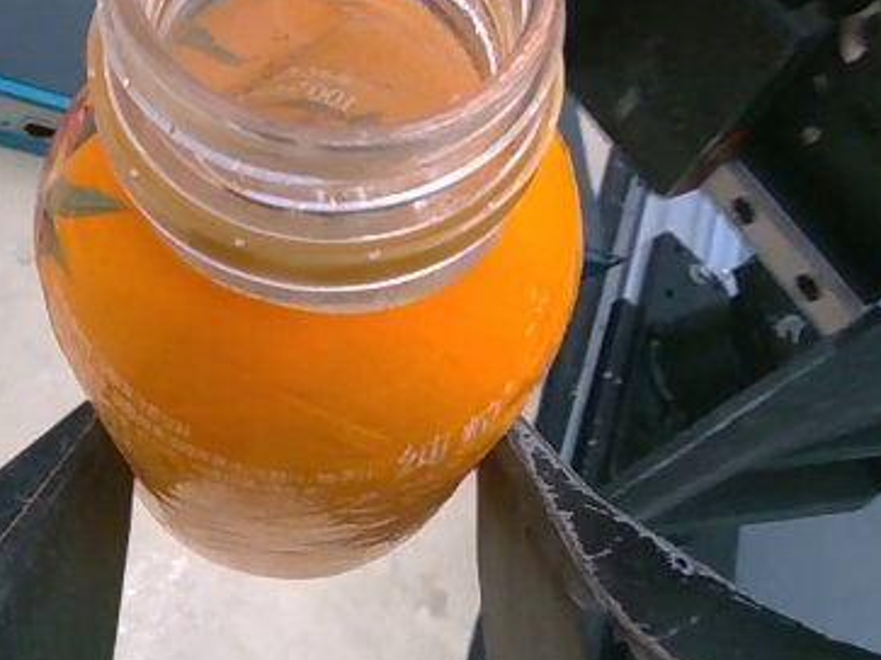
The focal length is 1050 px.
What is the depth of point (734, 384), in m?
0.581
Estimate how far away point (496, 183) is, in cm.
8.5
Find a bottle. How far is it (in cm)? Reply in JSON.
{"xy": [307, 234], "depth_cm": 8.1}
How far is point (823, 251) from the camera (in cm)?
20.0
